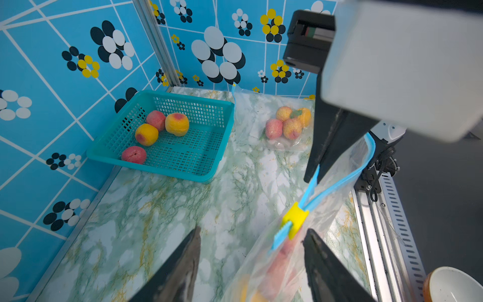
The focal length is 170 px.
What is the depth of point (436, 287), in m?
0.34
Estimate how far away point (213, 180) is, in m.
0.51
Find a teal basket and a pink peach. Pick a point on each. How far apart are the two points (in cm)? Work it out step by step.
Teal basket: at (185, 157), depth ≈ 55.0 cm
Pink peach: at (134, 154), depth ≈ 50.1 cm
Gap in the image plane ≈ 13.3 cm
Depth gap = 55.0 - 50.1 = 4.9 cm
Distance = √(gap in the image plane² + depth gap²) = √(13.3² + 4.9²) = 14.2 cm
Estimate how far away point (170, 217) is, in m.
0.45
